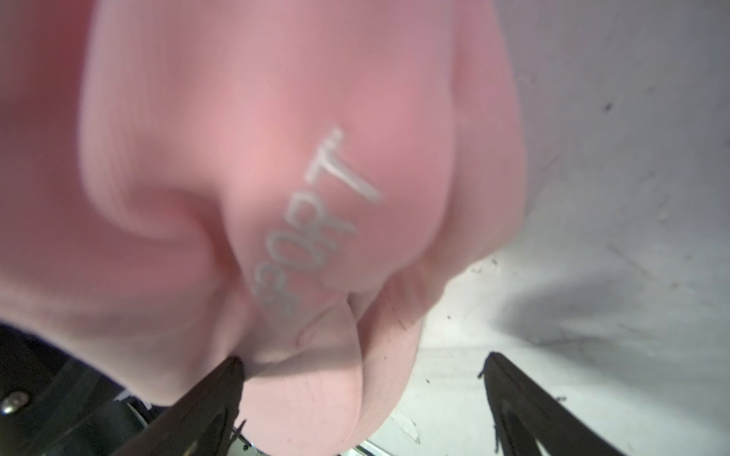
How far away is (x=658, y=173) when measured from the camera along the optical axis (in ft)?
0.232

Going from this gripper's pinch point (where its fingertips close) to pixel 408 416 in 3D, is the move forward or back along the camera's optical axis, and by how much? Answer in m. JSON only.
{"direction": "forward", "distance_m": 0.063}

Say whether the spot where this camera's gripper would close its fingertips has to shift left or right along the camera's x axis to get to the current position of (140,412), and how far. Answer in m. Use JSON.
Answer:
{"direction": "left", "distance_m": 0.219}

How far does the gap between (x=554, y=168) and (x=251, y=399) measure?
14.6 centimetres

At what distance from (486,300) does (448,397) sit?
0.063m

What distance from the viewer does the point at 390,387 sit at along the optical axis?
12.4cm

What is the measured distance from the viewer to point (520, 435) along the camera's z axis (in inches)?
3.13

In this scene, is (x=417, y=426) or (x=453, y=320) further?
(x=417, y=426)

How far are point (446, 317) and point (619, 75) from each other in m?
0.100

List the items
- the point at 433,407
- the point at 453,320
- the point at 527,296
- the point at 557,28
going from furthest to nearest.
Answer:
the point at 433,407
the point at 453,320
the point at 527,296
the point at 557,28

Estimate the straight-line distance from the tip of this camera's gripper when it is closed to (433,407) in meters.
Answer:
0.079

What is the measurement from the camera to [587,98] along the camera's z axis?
0.074 metres

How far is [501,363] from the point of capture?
0.282 feet

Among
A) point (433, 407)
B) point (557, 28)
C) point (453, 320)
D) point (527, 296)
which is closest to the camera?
point (557, 28)

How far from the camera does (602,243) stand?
82 millimetres

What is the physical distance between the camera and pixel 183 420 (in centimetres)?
6.6

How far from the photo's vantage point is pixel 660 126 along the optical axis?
0.068 metres

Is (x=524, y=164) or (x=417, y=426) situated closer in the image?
(x=524, y=164)

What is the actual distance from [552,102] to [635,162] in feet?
0.089

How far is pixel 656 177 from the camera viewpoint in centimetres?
7.1

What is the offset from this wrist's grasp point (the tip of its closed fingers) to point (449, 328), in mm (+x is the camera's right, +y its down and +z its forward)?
(42, -4, 28)

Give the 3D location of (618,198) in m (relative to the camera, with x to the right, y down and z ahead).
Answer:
(0.078, -0.007, 0.077)

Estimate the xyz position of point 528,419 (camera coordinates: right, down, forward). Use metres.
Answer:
(0.047, 0.051, 0.071)

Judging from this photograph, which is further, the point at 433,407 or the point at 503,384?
the point at 433,407

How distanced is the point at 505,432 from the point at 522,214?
68 mm

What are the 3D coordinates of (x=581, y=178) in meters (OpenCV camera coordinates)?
(0.069, -0.013, 0.080)

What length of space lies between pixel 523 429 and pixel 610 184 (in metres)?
0.075
